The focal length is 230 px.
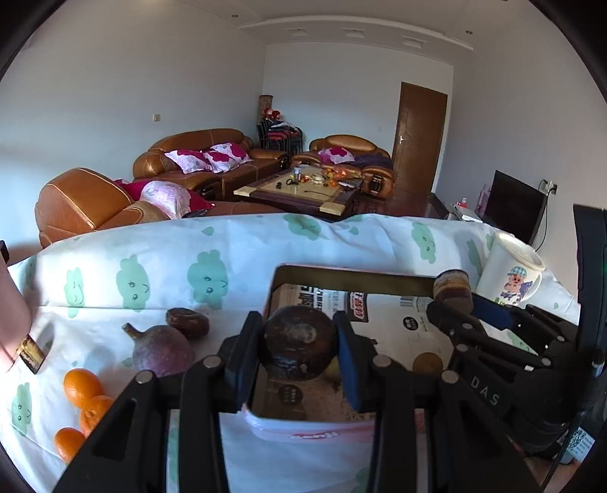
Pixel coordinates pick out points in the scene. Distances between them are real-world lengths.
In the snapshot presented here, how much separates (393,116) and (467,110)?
4.625 ft

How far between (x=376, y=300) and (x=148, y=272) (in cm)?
25.1

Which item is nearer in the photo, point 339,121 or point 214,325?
point 214,325

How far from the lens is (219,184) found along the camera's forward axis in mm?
2048

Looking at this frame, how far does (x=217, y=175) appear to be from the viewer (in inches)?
80.17

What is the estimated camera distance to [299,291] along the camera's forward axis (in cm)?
23.8

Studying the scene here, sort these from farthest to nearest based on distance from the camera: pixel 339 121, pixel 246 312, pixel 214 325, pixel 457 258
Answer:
pixel 339 121
pixel 457 258
pixel 246 312
pixel 214 325

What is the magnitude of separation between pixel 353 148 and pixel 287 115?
1.478 metres

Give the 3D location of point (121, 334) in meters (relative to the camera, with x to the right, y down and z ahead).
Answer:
(-0.177, 0.076, 0.175)

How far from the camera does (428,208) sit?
3.356 meters

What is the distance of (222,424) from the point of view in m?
0.129

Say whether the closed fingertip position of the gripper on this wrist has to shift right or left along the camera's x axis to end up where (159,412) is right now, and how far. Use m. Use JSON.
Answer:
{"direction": "left", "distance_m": 0.047}

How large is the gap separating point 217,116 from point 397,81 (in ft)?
10.453

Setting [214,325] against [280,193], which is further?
[280,193]

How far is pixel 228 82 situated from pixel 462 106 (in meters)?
3.817

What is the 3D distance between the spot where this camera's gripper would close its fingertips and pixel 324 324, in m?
0.030

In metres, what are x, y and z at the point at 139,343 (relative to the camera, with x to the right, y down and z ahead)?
(-0.113, 0.061, 0.131)

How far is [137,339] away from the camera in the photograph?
0.131 meters

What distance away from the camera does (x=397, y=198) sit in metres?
3.461

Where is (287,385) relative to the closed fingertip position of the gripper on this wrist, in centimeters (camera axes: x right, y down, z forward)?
(-0.7, 6.3, 3.1)

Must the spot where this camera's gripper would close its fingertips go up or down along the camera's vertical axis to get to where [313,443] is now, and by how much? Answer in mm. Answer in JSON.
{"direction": "down", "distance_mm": 90}

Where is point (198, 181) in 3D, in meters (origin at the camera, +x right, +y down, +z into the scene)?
(-0.839, -0.667, 1.790)

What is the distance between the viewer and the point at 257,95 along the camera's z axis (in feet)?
11.789

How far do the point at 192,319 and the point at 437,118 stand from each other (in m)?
4.736

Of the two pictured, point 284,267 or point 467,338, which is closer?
point 467,338

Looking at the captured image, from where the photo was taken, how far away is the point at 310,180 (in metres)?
1.937

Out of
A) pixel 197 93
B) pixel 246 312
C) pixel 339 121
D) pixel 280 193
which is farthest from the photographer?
pixel 339 121
